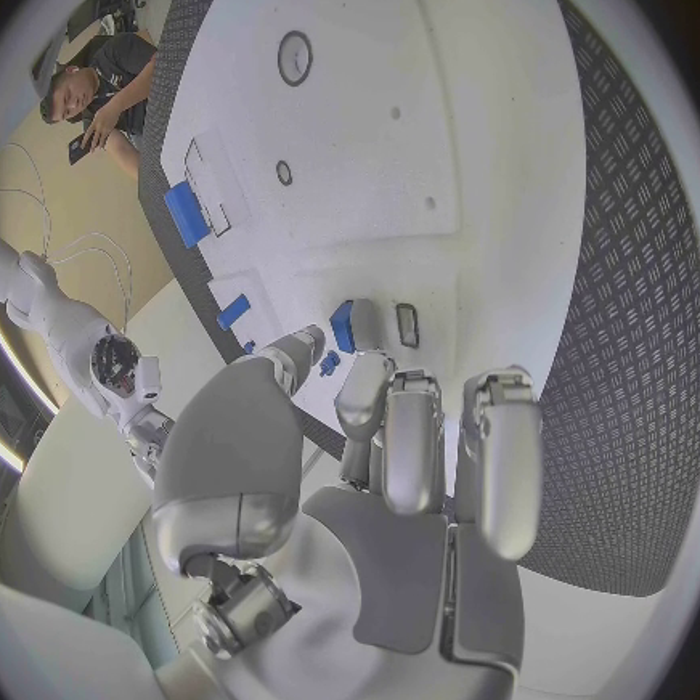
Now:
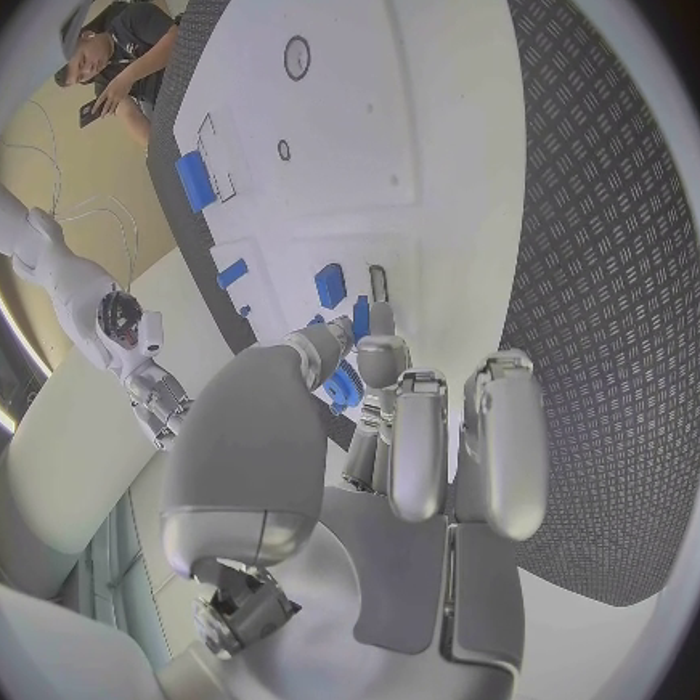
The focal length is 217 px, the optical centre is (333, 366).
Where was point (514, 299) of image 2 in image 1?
[564, 334]
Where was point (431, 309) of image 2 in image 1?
[470, 350]
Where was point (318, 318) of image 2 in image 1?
[333, 357]
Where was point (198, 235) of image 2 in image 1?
[194, 270]
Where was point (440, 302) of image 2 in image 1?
[482, 343]
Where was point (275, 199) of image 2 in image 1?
[276, 230]
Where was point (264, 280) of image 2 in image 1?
[269, 317]
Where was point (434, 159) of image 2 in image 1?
[480, 177]
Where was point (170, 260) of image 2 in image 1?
[168, 296]
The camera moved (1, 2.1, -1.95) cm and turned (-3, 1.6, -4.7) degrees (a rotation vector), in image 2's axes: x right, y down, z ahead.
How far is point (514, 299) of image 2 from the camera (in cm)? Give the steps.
Match in image 1: (564, 334)
Lens distortion: too large to triangulate
Depth: about 8.8 cm
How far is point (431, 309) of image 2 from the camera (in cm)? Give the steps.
Match in image 1: (470, 350)
Lens distortion: too large to triangulate
Depth: about 11.9 cm
